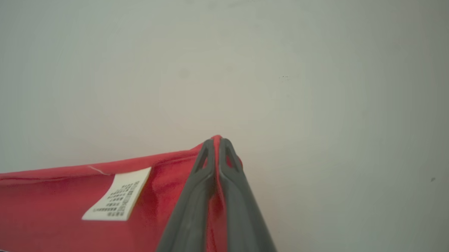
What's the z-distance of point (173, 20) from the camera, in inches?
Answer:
11 inches
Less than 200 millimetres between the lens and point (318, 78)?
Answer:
No
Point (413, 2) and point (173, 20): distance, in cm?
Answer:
32 centimetres
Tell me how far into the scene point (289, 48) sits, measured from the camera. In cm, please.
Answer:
25 centimetres
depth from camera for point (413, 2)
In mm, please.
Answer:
227 millimetres
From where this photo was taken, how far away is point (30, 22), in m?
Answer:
0.29 metres
